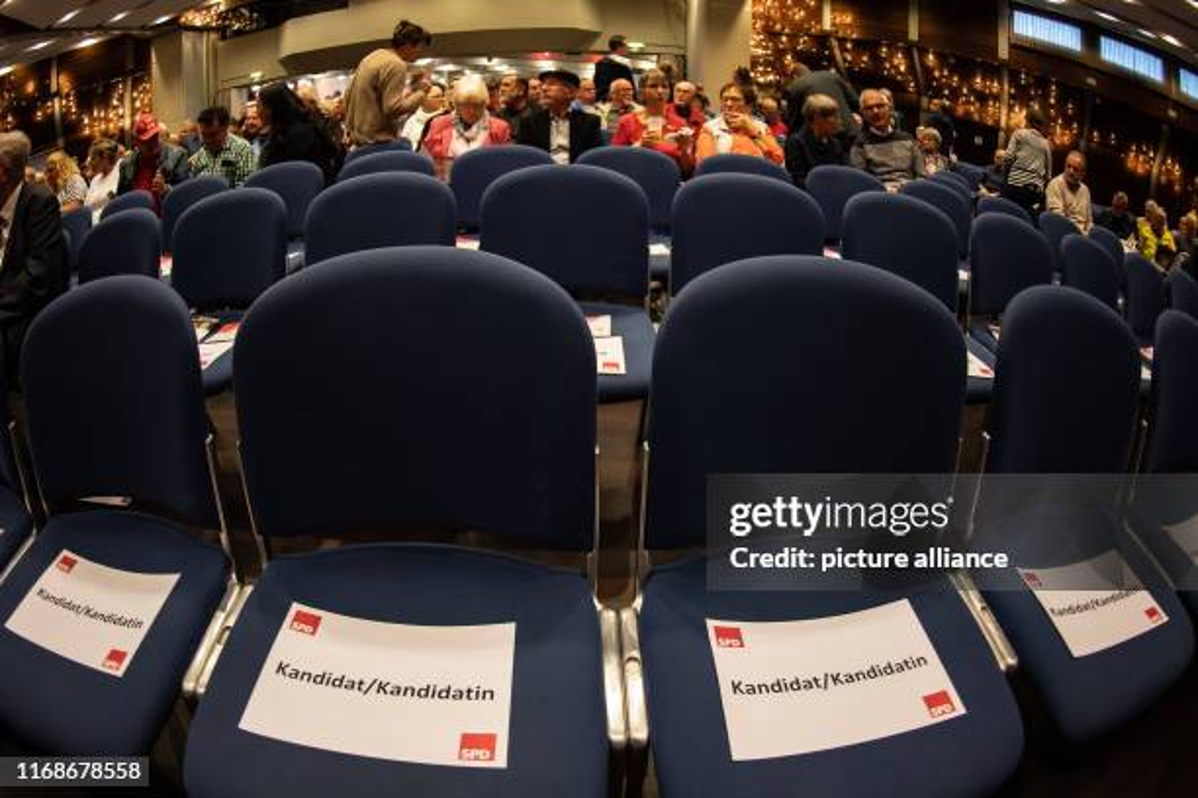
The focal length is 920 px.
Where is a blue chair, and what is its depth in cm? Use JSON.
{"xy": [1065, 529], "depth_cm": 133.2}
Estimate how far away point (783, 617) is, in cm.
116.3
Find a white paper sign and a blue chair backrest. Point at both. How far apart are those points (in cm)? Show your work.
White paper sign: pixel (386, 689), depth ≈ 106.3 cm
Blue chair backrest: pixel (417, 399), depth ≈ 118.5 cm
Gap across the image ≈ 33.4 cm
Depth gap = 118.5 - 106.3 = 12.2 cm
Total distance = sqrt(gap across the image^2 + depth gap^2) = sqrt(33.4^2 + 12.2^2) = 35.6 cm
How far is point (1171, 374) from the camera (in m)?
1.429
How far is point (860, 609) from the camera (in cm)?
117.5
